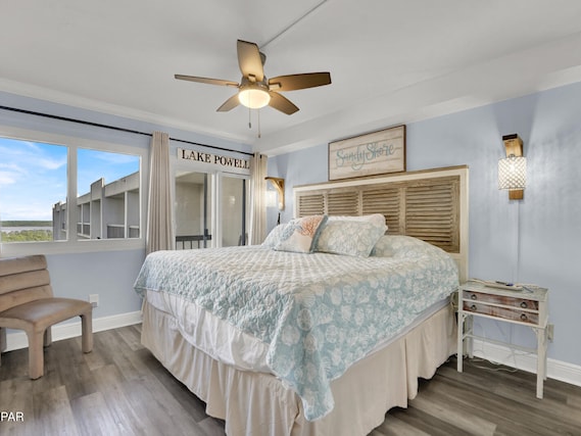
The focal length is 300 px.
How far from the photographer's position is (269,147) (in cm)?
461

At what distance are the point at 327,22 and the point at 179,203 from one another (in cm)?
310

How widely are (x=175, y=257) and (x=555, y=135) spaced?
128 inches

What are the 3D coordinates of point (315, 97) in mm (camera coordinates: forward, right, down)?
(3277, 260, -1311)

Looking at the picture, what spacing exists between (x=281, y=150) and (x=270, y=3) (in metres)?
2.79

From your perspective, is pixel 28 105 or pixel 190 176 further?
pixel 190 176

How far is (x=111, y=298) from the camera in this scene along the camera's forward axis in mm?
3416

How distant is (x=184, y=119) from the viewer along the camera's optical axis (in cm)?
388

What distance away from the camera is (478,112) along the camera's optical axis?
9.49 feet

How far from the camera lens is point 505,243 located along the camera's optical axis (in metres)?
2.72

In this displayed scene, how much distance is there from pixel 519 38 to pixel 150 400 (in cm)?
371

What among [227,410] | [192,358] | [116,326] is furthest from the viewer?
[116,326]

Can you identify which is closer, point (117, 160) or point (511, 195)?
point (511, 195)

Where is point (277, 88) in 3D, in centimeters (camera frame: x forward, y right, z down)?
(231, -11, -100)

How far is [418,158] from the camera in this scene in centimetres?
328

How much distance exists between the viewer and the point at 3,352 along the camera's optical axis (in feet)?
8.87

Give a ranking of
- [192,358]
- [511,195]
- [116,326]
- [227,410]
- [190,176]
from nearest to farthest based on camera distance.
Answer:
1. [227,410]
2. [192,358]
3. [511,195]
4. [116,326]
5. [190,176]

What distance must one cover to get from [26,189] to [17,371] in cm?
177

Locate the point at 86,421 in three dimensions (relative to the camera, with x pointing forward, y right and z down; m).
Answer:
(1.81, -1.27, 1.26)

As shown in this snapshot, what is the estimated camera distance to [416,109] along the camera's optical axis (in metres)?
3.01

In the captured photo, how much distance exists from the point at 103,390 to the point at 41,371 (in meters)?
0.61

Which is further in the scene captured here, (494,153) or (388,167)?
(388,167)

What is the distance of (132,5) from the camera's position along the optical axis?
1.83 m
